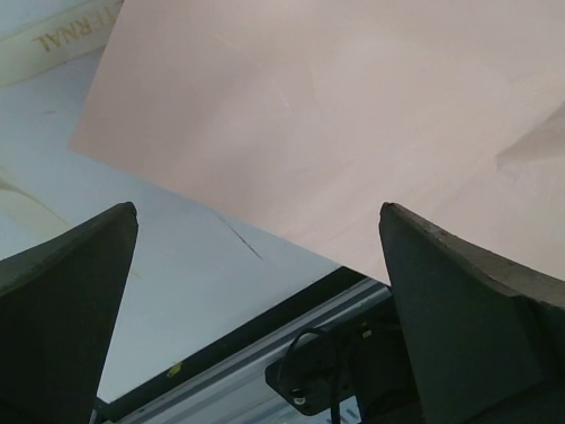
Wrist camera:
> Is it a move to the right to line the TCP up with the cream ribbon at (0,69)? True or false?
false
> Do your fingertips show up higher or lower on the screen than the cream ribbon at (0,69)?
The fingertips are lower in the photo.
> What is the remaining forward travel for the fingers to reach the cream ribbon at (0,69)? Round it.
Measured along the approach axis, the fingertips are short of the cream ribbon at (0,69) by 5 inches.
